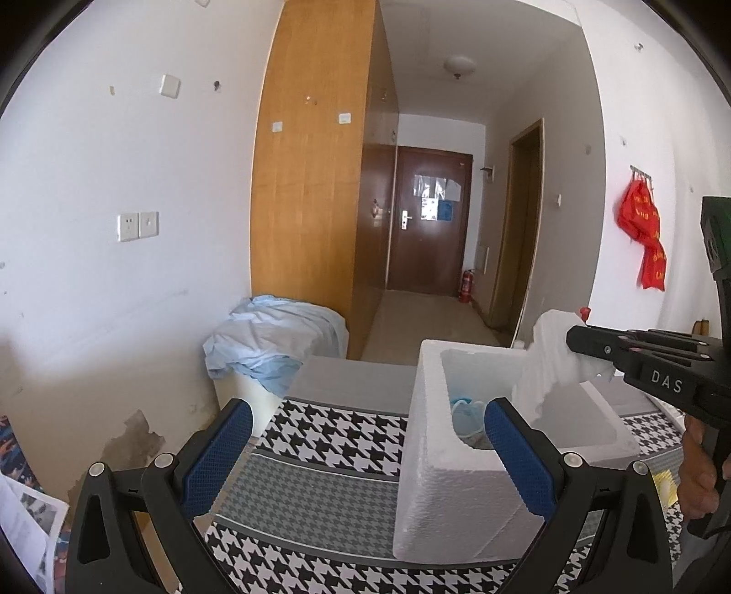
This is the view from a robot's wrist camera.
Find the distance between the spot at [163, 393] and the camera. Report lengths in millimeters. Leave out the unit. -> 851
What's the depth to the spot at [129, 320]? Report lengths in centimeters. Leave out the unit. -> 67.9
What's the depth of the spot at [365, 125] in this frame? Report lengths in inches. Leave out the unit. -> 46.1
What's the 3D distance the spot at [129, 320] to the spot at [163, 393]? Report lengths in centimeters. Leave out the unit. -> 32.8
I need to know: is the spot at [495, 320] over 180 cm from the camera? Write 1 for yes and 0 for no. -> 1
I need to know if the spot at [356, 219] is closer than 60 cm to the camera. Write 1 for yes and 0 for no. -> 0
